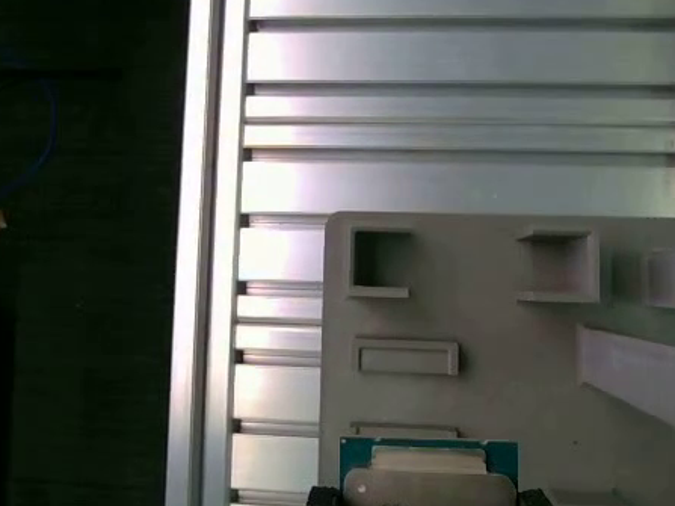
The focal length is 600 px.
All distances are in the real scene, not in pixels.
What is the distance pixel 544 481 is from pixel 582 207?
0.15 metres

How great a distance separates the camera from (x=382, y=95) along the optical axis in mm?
350

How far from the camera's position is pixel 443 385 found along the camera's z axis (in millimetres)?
333

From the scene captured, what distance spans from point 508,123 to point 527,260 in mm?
80

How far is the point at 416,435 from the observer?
331mm

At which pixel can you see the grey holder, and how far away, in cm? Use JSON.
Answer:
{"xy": [506, 360], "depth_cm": 33.1}

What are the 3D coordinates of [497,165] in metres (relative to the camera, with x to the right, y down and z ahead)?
(0.092, -0.051, 0.342)

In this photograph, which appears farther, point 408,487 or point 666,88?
point 666,88

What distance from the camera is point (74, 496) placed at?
3.981 ft

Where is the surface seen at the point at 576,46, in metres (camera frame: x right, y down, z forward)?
(0.139, -0.120, 0.340)

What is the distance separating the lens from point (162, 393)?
3.957 feet

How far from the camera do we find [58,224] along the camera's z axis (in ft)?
4.06

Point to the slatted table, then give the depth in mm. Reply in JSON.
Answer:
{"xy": [491, 58], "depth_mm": 344}

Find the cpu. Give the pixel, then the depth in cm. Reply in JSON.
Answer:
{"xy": [429, 502], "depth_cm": 13.4}

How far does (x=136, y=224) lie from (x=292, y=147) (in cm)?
94.9

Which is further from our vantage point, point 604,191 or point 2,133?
point 2,133

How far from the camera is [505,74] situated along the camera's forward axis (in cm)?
34.3

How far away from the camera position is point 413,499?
0.14 m

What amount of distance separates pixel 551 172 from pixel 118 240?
41.54 inches

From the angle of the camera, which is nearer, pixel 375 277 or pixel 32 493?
pixel 375 277
